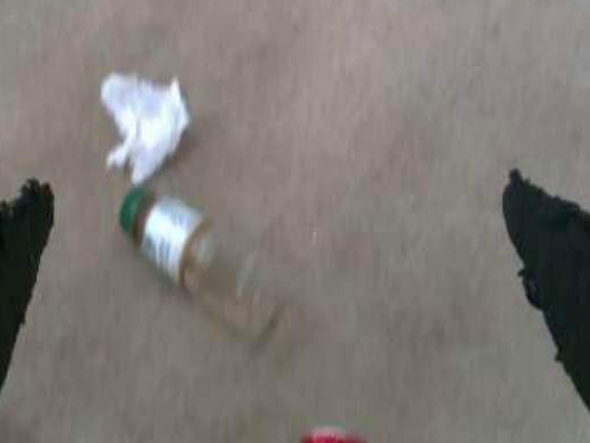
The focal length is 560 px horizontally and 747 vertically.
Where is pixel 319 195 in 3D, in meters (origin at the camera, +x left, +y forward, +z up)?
(-0.023, 0.561, 0.020)

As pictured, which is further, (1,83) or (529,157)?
(1,83)

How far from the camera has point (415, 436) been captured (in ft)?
1.488

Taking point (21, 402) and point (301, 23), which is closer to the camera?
point (21, 402)

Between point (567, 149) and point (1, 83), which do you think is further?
point (1, 83)

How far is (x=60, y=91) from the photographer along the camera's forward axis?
0.659 m

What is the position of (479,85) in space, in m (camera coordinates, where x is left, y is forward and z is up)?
(-0.193, 0.607, 0.109)

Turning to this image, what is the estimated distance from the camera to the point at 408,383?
0.472 meters

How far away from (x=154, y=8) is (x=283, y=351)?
0.406 m

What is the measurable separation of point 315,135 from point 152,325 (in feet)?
0.739

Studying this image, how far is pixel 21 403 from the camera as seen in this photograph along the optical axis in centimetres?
48.5

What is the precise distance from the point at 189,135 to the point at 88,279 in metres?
0.162

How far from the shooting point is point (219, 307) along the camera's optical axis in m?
0.504

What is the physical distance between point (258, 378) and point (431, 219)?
0.650 ft

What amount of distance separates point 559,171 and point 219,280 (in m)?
0.330

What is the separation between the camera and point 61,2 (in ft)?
2.407

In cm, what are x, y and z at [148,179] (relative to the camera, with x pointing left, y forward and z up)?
(15.9, 58.8, 3.5)

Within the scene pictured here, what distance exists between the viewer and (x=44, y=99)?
0.655 metres

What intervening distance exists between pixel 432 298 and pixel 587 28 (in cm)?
31.1

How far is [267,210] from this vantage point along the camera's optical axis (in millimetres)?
558

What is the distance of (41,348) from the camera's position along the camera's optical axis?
0.508 metres
